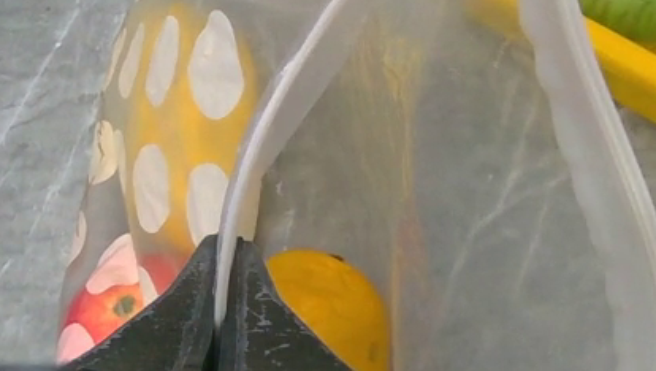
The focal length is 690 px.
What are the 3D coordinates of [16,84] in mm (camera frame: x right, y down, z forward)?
(-159, -52, 335)

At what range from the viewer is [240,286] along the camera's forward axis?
11.1cm

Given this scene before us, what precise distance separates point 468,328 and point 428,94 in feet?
0.38

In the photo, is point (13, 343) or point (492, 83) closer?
point (13, 343)

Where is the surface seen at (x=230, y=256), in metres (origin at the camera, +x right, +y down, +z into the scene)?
(-0.018, 0.013, 0.125)

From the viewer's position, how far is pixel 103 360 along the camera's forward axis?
80 mm

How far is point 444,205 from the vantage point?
0.34 metres

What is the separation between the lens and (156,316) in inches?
3.76

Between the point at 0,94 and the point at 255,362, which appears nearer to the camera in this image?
the point at 255,362

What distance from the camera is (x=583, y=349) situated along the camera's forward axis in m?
0.34

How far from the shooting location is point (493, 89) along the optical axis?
0.35 m

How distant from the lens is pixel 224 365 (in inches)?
3.30

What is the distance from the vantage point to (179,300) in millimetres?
103

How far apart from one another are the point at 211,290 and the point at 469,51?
0.28 m

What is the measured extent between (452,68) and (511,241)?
0.297 feet

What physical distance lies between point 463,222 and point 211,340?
10.39 inches

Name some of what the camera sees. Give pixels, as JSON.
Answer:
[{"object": "red tomato", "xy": [105, 305]}]
